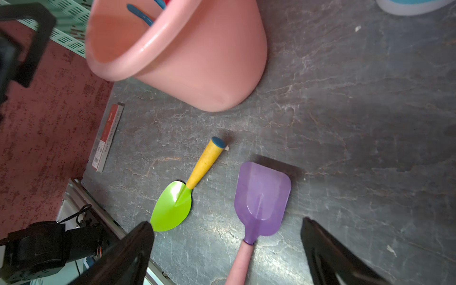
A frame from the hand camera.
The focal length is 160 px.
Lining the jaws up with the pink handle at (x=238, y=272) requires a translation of 2 cm right and 15 cm down.
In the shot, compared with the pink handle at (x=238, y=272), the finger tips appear higher.
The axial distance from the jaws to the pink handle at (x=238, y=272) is 5 cm.
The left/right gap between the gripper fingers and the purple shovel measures 5 cm right.
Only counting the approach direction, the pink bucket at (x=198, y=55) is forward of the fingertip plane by 11 cm.
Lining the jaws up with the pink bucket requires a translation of 3 cm left and 9 cm up.
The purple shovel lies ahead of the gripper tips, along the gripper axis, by 11 cm.
